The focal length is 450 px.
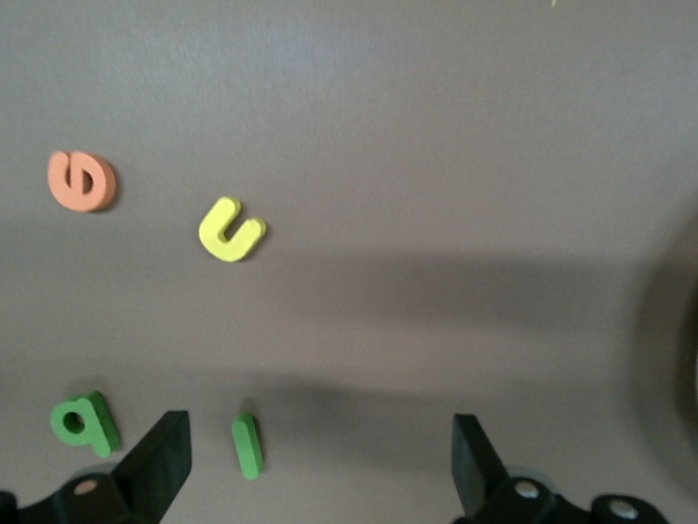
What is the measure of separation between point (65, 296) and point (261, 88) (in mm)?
134

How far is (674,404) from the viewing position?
0.669 feet

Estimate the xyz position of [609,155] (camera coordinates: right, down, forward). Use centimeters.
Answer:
(11.0, -4.5, 18.6)

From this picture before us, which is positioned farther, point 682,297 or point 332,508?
point 332,508

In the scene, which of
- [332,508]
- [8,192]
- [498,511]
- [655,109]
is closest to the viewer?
[498,511]

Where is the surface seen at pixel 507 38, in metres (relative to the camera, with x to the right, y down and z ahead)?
(0.064, -0.091, 0.180)

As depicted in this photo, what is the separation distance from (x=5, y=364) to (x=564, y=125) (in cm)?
28.2

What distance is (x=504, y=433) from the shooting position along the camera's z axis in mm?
213

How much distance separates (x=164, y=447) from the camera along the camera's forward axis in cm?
12.9

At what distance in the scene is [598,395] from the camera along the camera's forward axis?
0.206 m

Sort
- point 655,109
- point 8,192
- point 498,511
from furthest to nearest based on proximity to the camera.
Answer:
point 8,192, point 655,109, point 498,511

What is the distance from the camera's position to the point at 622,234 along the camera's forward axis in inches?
7.55

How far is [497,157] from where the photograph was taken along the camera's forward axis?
0.620ft

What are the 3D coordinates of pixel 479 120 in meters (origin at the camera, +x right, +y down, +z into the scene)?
(0.055, -0.059, 0.186)

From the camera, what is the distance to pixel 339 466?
22.1 centimetres

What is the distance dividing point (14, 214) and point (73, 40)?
0.268ft

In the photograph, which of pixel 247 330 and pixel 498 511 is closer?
pixel 498 511

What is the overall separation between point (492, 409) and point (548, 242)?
82mm

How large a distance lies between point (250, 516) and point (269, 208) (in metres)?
0.159

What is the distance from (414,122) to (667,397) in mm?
172

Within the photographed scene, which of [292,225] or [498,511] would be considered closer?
[498,511]

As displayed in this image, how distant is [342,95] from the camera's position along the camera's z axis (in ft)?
0.614

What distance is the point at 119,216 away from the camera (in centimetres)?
20.2
